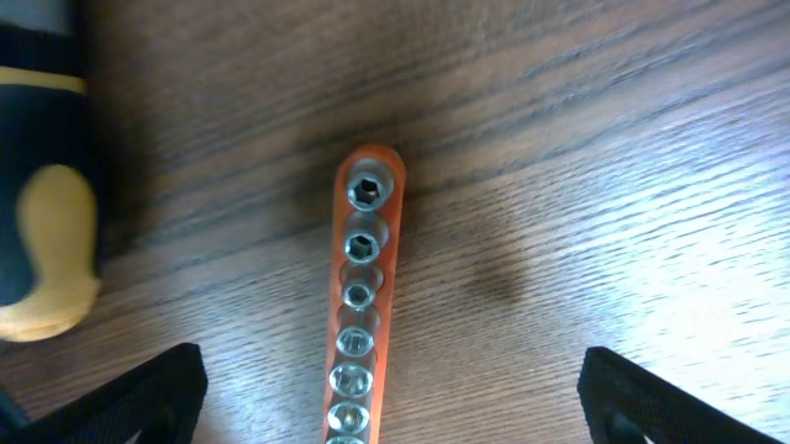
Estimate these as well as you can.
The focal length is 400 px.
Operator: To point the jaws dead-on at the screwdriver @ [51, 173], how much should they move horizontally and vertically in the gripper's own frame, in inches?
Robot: Left: 3.0 inches and up: 1.7 inches.
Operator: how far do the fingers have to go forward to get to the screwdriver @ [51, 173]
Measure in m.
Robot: 0.013 metres.
